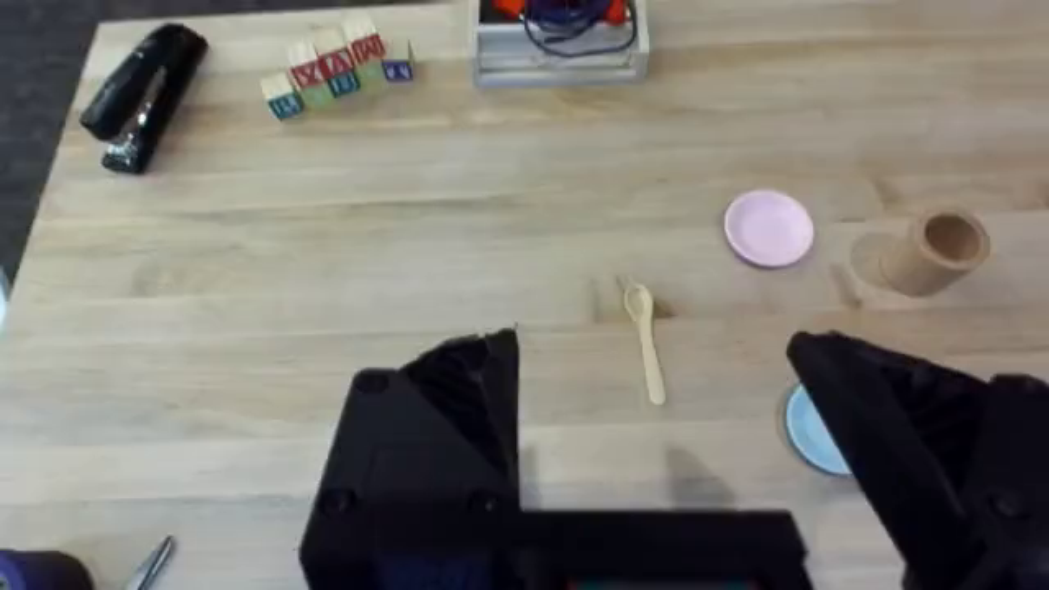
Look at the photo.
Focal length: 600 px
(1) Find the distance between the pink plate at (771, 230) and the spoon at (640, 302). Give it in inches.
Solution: approximately 5.6 inches
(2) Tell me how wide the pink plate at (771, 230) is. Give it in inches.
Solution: approximately 3.1 inches
